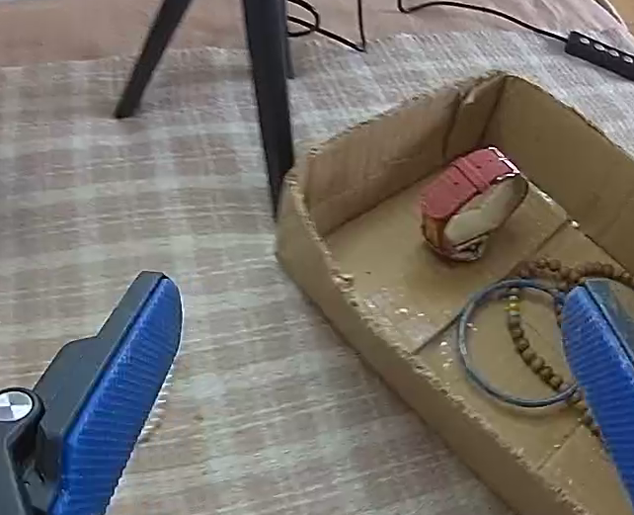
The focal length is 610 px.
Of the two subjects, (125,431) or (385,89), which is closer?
(125,431)

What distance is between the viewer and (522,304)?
12.28 inches

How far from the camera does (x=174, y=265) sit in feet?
1.010

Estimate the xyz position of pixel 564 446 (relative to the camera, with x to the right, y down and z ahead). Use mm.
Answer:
(113, 95, 264)

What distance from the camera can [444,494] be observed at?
0.253m

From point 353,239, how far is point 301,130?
9.1cm

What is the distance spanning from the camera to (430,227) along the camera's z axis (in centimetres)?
29.8

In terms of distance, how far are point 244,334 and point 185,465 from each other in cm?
7.1

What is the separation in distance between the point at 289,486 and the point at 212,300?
0.099 m

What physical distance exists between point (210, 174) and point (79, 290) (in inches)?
4.10

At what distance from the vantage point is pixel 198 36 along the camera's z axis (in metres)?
0.417

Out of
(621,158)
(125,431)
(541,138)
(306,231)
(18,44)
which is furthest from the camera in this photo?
(18,44)

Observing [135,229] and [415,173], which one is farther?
[415,173]

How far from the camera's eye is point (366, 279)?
309mm

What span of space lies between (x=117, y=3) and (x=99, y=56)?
2.73 inches

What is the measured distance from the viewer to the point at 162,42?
0.319 meters

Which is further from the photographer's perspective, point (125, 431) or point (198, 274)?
point (198, 274)

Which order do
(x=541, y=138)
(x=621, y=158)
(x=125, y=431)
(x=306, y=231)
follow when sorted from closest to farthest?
(x=125, y=431), (x=306, y=231), (x=621, y=158), (x=541, y=138)

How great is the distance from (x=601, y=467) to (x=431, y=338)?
10.7 centimetres

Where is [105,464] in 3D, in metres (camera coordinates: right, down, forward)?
(-0.031, 0.032, 0.084)

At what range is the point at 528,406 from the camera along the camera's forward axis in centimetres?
27.7

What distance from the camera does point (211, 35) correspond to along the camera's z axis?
1.376ft

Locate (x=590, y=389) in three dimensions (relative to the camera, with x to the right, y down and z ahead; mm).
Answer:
(47, 26, 99)
